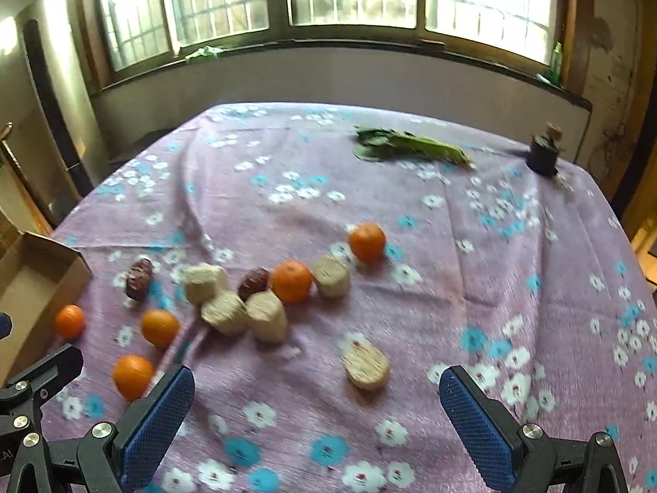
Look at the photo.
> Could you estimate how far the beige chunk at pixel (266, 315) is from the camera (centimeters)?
20.2cm
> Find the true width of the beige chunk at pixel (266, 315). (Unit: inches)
1.0in
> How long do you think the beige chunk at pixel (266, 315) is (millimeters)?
39mm
